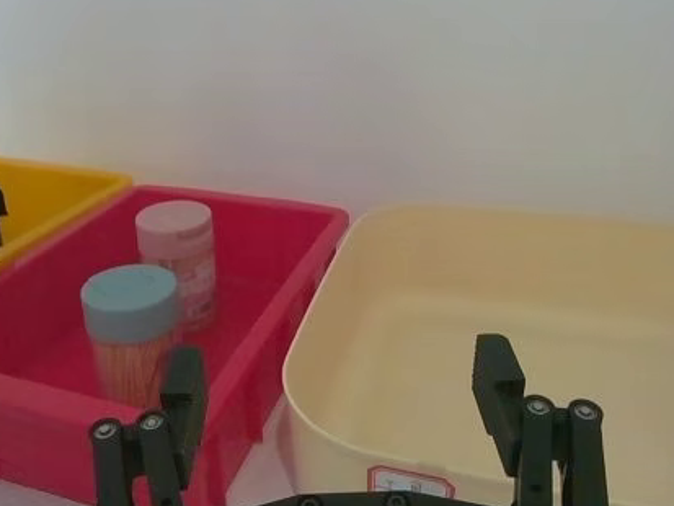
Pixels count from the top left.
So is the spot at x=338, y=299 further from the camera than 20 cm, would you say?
Yes
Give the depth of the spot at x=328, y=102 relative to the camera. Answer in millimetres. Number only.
497
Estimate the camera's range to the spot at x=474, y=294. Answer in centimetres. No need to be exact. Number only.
47
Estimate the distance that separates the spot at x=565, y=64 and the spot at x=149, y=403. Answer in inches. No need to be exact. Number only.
14
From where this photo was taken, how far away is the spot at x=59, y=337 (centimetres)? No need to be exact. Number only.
42
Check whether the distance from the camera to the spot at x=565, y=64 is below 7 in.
No
